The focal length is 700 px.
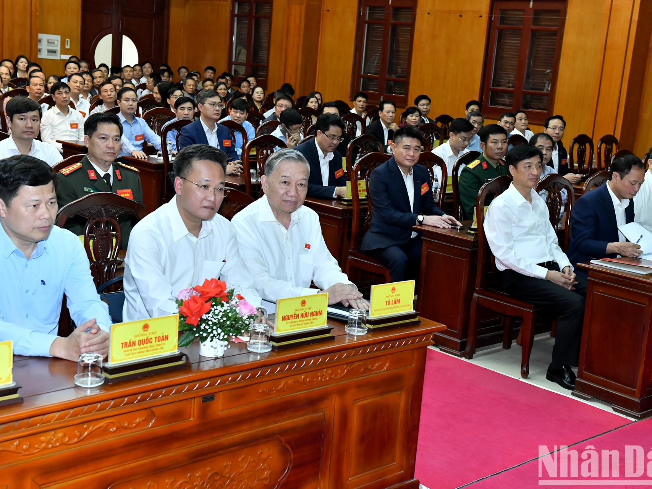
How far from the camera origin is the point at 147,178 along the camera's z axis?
16.2ft

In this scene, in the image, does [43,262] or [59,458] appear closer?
[59,458]

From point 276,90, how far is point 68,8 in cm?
420

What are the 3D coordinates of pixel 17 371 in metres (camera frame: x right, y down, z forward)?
(-0.66, 0.27, 1.48)

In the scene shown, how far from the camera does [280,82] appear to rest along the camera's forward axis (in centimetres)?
1082

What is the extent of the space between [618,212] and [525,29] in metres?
5.41

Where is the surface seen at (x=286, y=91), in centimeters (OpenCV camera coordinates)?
(-50, -195, 886)

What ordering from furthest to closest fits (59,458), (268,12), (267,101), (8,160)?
(268,12), (267,101), (8,160), (59,458)

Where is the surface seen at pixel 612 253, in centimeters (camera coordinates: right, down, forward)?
(144, 5, 352)

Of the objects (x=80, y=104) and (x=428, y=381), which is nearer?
(x=428, y=381)

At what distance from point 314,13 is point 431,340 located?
9285 mm

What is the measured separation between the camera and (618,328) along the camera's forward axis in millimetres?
3067

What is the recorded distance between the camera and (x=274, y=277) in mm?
2577

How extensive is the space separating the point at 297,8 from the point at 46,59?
169 inches

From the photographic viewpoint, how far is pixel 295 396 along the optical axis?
1.77m

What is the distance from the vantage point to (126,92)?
5.32 m

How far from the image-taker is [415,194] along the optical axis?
3.92 meters

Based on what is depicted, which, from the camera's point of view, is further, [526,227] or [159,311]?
[526,227]

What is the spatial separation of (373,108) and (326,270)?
22.9ft

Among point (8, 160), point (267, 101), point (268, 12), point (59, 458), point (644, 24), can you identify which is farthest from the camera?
point (268, 12)

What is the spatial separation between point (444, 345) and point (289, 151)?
1.66 metres

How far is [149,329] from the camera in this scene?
59.4 inches

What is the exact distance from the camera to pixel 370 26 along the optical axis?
10019mm
